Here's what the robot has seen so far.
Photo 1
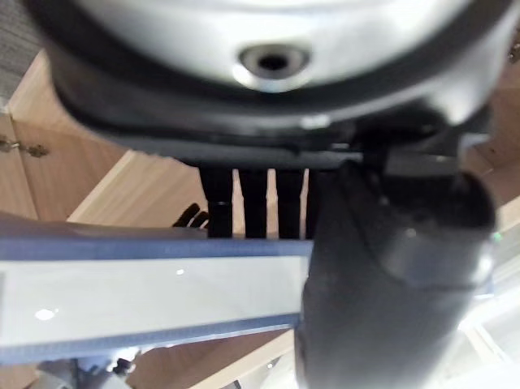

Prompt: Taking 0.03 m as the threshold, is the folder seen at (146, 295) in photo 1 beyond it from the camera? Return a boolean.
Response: True

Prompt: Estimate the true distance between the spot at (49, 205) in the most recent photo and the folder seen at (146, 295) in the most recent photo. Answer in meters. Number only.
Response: 0.720

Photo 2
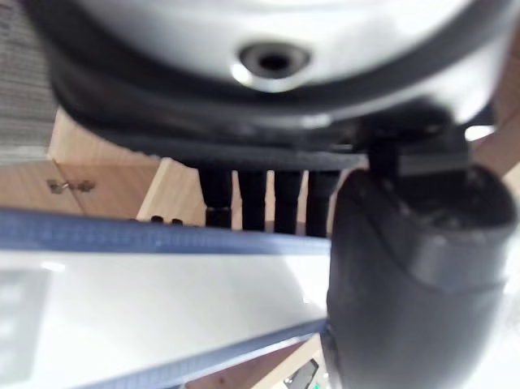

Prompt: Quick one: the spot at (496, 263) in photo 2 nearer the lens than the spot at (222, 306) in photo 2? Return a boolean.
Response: True

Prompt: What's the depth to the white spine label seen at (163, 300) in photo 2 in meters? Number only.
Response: 0.055

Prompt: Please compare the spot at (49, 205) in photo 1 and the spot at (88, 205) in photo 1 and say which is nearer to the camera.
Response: spot at (88, 205) in photo 1

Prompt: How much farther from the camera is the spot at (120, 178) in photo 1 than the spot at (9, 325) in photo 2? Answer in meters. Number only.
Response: 0.403

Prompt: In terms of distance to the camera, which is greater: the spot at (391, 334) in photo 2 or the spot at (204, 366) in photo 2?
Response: spot at (204, 366) in photo 2

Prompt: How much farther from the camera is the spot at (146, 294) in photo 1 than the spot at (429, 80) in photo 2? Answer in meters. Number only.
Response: 0.028

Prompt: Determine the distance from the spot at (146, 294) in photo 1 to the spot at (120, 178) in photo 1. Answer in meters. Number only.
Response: 0.455

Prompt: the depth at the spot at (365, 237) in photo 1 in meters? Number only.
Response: 0.047

